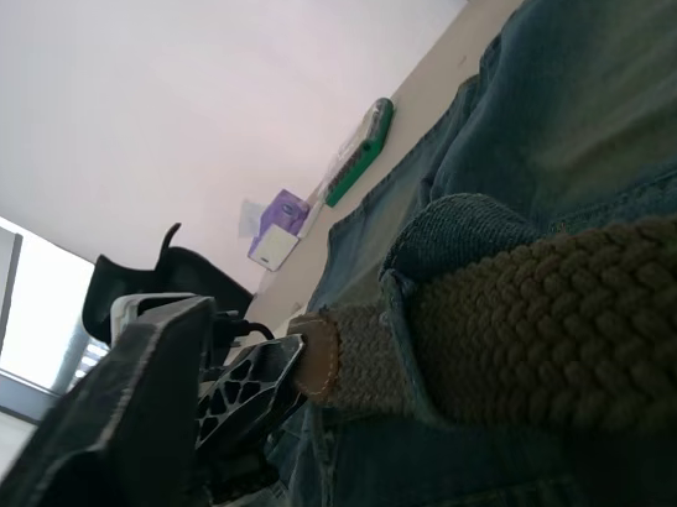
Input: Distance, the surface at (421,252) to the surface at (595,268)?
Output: 38 mm.
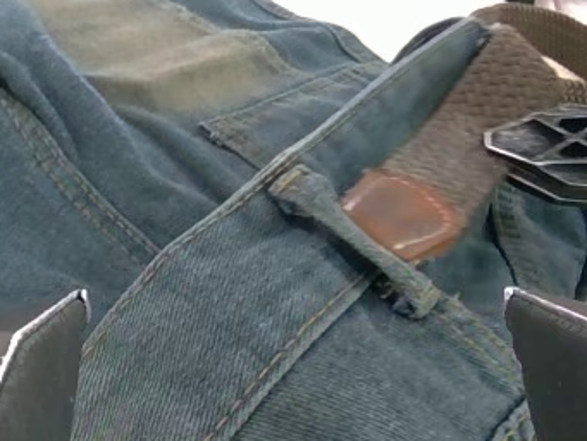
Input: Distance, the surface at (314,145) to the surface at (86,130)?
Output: 84 mm.
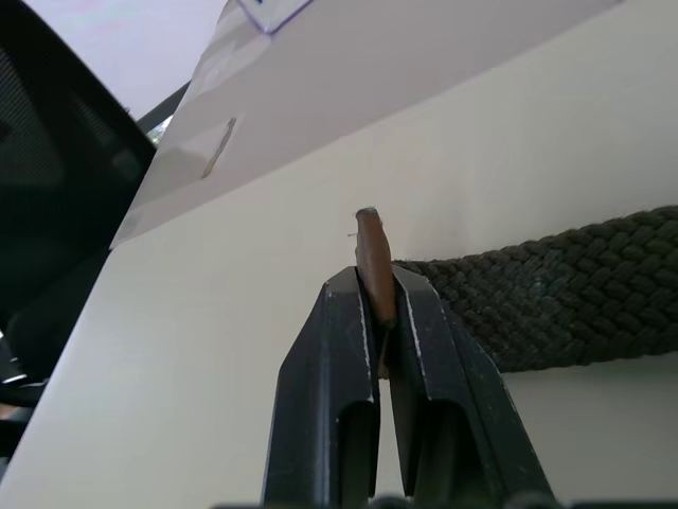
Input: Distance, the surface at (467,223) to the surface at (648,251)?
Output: 47 mm.
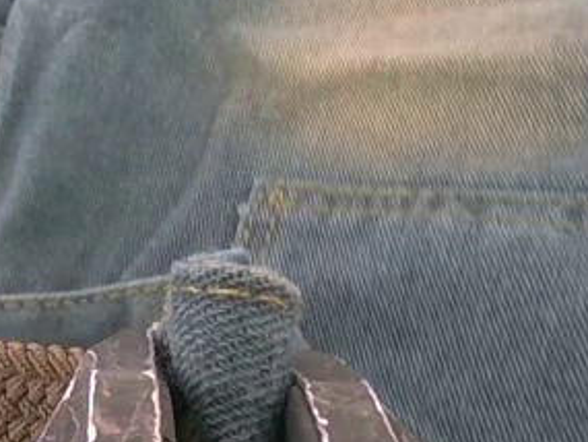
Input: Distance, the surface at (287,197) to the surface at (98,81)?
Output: 78 mm.
